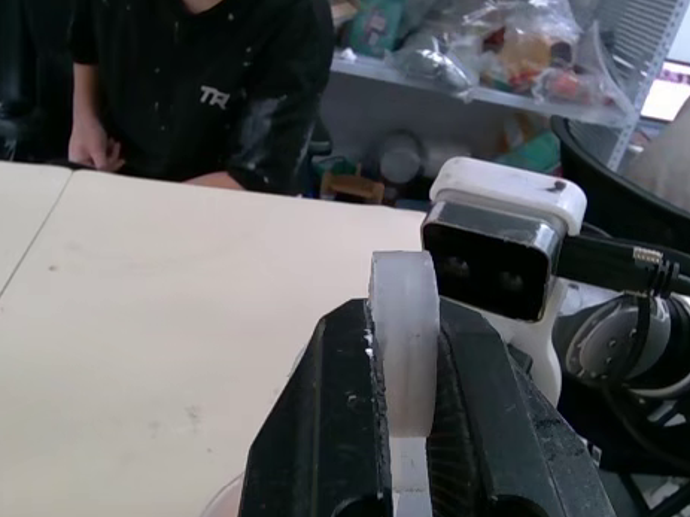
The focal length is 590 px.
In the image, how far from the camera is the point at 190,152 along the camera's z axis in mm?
905

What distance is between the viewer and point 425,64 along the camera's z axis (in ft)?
4.729

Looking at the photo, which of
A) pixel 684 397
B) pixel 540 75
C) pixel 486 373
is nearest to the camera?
pixel 486 373

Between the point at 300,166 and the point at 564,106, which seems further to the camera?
the point at 564,106

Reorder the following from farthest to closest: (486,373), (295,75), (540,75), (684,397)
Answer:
1. (540,75)
2. (295,75)
3. (684,397)
4. (486,373)

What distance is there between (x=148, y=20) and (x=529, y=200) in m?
0.832

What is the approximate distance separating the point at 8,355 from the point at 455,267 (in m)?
0.308

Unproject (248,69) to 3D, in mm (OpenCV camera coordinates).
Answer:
(-141, -276, 858)

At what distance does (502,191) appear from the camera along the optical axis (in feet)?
0.591

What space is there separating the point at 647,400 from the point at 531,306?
20.9cm

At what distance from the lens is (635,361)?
293mm

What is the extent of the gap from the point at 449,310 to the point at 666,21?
1.633m

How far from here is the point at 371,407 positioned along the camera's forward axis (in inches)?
2.63

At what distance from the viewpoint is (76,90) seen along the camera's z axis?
3.052 ft

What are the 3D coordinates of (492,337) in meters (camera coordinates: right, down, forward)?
(0.021, 0.011, 0.083)

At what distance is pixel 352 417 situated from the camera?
65mm

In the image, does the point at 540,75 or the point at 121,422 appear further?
the point at 540,75

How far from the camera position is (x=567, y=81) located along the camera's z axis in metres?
1.479

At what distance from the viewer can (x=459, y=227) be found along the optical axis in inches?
6.89

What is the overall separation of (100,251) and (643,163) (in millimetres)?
879

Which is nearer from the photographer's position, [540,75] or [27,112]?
[27,112]

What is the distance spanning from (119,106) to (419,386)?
0.936 m

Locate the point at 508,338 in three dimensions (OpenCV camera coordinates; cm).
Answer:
(5.4, 2.7, 19.5)
